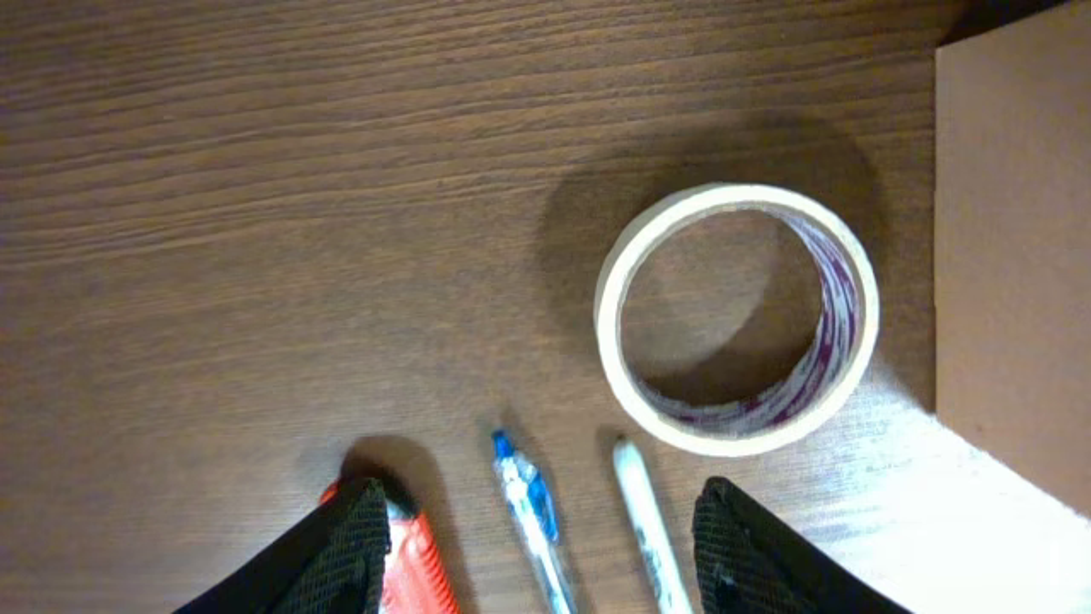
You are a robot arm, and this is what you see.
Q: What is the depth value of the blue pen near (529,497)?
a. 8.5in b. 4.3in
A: a.
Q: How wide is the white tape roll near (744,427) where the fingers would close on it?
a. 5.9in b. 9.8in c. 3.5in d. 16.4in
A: c.
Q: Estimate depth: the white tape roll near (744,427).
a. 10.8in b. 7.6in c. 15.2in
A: b.
